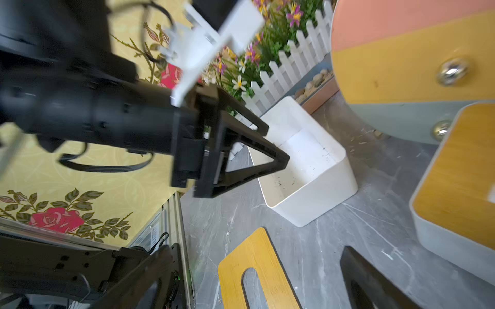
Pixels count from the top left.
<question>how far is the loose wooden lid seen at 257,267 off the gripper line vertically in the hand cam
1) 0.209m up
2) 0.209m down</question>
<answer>2)</answer>
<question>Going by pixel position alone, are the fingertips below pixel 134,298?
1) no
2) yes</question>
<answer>1)</answer>
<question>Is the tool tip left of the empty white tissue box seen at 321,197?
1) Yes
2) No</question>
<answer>1)</answer>
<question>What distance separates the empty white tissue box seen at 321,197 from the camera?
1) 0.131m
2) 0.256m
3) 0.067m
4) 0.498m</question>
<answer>2)</answer>
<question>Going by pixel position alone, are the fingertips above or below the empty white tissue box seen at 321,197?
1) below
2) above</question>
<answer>1)</answer>
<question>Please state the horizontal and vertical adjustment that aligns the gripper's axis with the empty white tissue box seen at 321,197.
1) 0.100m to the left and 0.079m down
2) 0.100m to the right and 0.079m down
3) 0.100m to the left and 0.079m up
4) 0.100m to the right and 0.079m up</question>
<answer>2)</answer>
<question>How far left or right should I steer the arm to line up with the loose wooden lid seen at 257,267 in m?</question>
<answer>0.007m to the right.</answer>
